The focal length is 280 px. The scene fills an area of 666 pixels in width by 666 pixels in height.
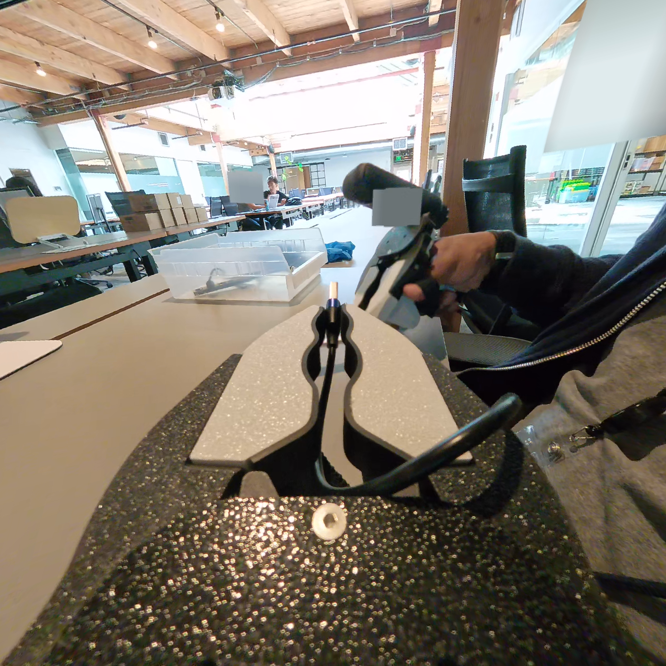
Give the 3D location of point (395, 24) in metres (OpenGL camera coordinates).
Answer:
(0.963, 4.748, -4.300)

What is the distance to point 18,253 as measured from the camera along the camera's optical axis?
1546 millimetres

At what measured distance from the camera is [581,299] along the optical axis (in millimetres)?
332

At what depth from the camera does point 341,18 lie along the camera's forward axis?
4.622 metres

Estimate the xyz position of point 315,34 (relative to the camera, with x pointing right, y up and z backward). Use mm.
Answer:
(-307, 5231, -4891)

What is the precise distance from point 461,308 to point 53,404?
4.110 ft

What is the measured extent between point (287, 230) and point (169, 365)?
0.424m

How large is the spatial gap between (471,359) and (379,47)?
21.583 feet

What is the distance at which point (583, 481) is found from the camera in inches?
7.11

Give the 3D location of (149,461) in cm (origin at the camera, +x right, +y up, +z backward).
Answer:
(-4.1, -2.9, -6.2)

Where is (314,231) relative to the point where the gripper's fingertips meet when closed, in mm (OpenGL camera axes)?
(-42, 216, -487)

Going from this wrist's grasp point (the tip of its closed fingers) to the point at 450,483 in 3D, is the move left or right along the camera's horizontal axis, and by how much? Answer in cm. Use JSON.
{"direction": "right", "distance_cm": 2.5}

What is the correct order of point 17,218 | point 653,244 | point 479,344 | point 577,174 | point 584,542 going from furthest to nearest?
point 577,174 > point 17,218 > point 479,344 > point 653,244 > point 584,542

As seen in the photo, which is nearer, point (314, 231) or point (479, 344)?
point (479, 344)

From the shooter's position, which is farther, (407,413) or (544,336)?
(544,336)

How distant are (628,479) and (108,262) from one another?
2.327m

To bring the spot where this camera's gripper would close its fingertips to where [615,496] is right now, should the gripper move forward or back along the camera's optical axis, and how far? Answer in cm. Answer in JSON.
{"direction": "forward", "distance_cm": 1.9}

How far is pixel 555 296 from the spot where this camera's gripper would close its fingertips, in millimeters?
337

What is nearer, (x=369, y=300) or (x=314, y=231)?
(x=369, y=300)

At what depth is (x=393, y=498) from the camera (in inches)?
2.14

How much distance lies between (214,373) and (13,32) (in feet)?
25.489

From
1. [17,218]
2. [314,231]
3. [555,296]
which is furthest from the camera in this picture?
[17,218]

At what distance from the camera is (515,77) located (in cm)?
422.6

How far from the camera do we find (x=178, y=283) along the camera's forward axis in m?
0.561

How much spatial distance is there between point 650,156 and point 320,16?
5111 mm

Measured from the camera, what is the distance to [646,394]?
189 millimetres

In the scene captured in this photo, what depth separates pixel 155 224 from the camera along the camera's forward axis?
2.412m
